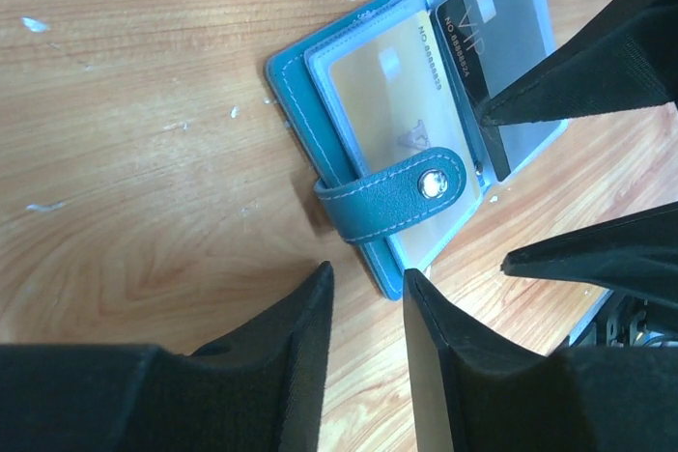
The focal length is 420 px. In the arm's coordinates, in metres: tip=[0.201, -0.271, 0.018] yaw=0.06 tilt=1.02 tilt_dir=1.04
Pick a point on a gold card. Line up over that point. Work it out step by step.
Gold card: pixel (389, 82)
Where the gripper would land: (345, 270)
Offset right in the picture ≈ 0.007 m
Offset up in the picture ≈ 0.069 m
Picture right, in the arm's axes = (cos(yaw), sin(yaw)) = (cos(0.06), sin(0.06)) = (0.998, 0.060)
Picture up, in the arm's axes = (-sin(yaw), cos(yaw)) = (-0.060, 0.998)
Move = offset right × picture right + offset up × picture up = 0.007 × (0.998, 0.060) + 0.069 × (-0.060, 0.998) = (0.003, 0.069) m
New position = tip + move = (0.201, -0.271) + (0.003, 0.069) = (0.204, -0.202) m
Distance to move = √(0.003² + 0.069²) = 0.069 m
Lined up already (within 0.02 m)? 0.069 ≥ 0.02, so no
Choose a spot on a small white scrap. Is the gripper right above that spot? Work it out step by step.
Small white scrap: pixel (37, 26)
Where the gripper would land: (345, 270)
Offset right in the picture ≈ -0.091 m
Offset up in the picture ≈ 0.066 m
Picture right, in the arm's axes = (cos(yaw), sin(yaw)) = (cos(0.06), sin(0.06)) = (0.998, 0.060)
Picture up, in the arm's axes = (-sin(yaw), cos(yaw)) = (-0.060, 0.998)
Move = offset right × picture right + offset up × picture up = -0.091 × (0.998, 0.060) + 0.066 × (-0.060, 0.998) = (-0.095, 0.060) m
New position = tip + move = (0.201, -0.271) + (-0.095, 0.060) = (0.106, -0.211) m
Distance to move = √((-0.095)² + 0.060²) = 0.112 m
Lined up (within 0.02 m)? 0.112 ≥ 0.02, so no
